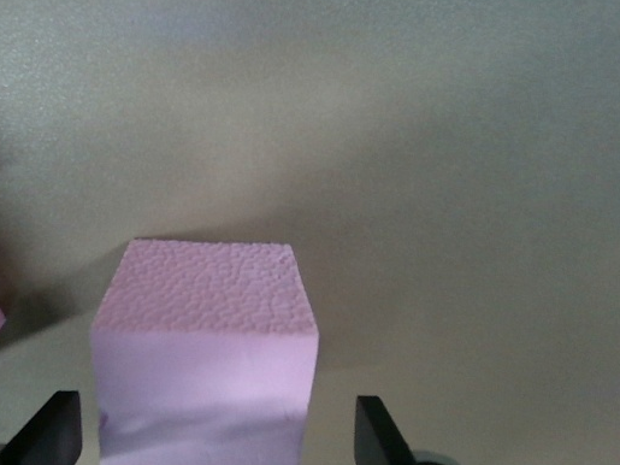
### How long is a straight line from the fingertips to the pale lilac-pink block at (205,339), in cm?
around 5.6 cm

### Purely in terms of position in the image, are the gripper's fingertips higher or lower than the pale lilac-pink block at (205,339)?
lower

